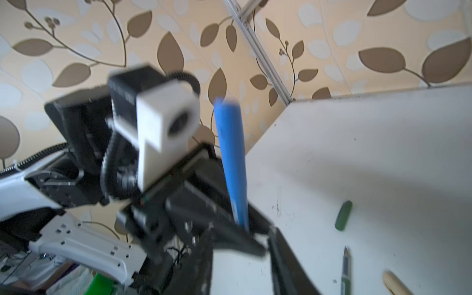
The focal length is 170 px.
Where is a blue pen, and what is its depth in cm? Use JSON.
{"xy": [228, 119], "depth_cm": 7.6}
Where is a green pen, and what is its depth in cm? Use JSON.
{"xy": [346, 258], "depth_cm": 27.7}
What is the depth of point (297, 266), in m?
0.066
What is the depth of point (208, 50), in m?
0.692
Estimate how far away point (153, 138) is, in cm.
9.7
